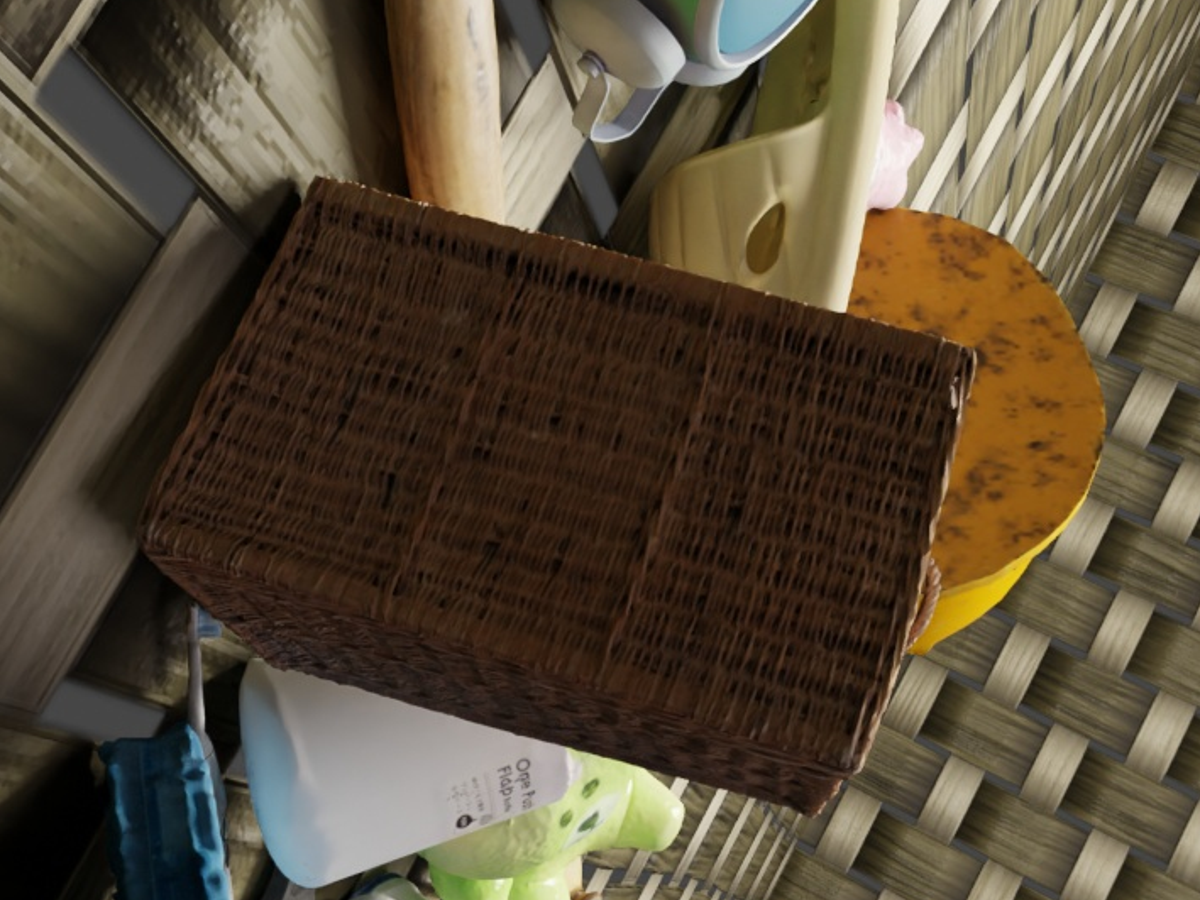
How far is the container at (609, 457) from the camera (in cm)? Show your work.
Opposite edges: (197, 398), (921, 594)
True span ≈ 20.9 cm
Apparent span = √((921 − 197)² + (594 − 398)²) = 750 px
Focal length ≈ 1550 px
Depth = focal length × true span / apparent span = 1550 × 20.9 / 750 = 43.2 cm
